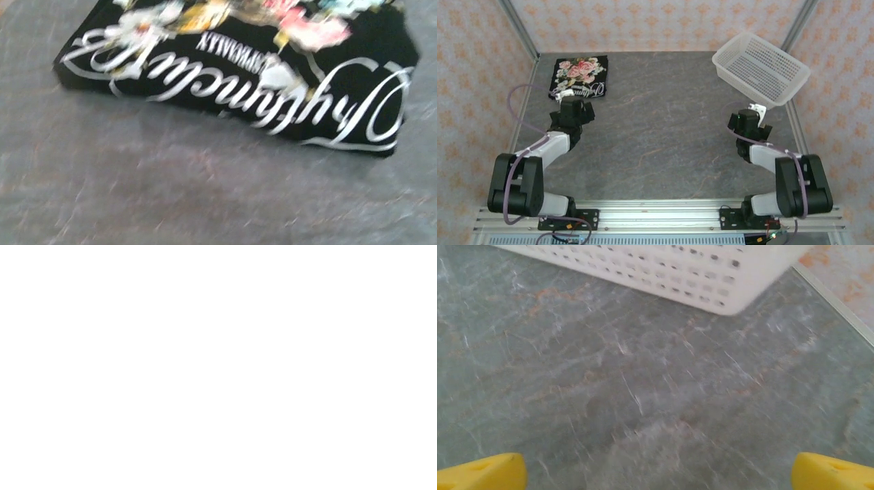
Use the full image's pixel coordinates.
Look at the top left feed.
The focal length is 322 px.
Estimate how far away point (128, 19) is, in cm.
22.9
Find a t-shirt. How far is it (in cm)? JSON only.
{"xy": [254, 40], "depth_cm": 20.2}
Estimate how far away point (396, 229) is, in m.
0.189
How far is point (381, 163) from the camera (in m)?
0.211
